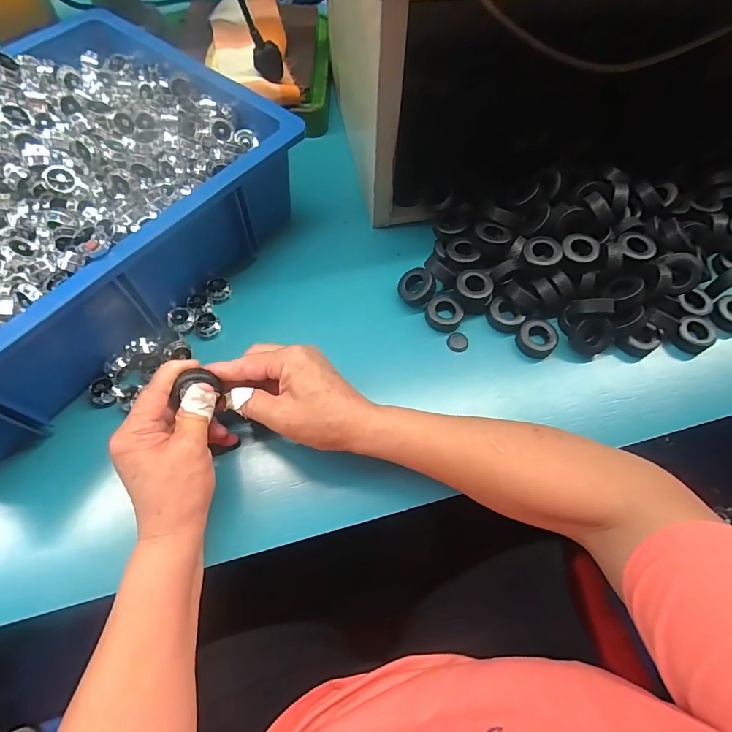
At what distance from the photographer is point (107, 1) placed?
51.8 centimetres

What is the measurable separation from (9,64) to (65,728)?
1.879 ft

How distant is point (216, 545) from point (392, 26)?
424 mm

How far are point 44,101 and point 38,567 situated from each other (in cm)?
41.1

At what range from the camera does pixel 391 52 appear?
331 mm

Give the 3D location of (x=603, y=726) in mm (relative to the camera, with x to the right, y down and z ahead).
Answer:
(124, 188, 217)

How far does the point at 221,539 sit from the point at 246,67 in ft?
1.784

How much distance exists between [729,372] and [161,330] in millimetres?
599

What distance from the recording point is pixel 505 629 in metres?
0.428

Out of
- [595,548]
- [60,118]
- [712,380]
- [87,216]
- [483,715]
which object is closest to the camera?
[483,715]

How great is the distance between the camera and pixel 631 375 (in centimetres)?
42.0

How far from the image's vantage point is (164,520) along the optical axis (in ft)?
0.920

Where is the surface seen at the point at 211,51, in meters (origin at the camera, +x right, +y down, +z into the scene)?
(-0.195, -0.396, 0.524)

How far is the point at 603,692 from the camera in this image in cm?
23.4

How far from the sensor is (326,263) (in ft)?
1.566

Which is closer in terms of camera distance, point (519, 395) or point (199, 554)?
point (199, 554)

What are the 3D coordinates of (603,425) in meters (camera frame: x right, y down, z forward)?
(0.225, 0.057, 0.395)

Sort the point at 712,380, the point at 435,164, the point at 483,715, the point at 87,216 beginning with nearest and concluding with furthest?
the point at 483,715 → the point at 87,216 → the point at 712,380 → the point at 435,164

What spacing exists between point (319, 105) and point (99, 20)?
25.8 cm

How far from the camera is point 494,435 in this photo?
12.19 inches

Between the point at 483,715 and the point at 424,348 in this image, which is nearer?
the point at 483,715

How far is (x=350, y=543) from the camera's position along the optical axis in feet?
1.757

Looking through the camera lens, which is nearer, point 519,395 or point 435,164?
point 519,395
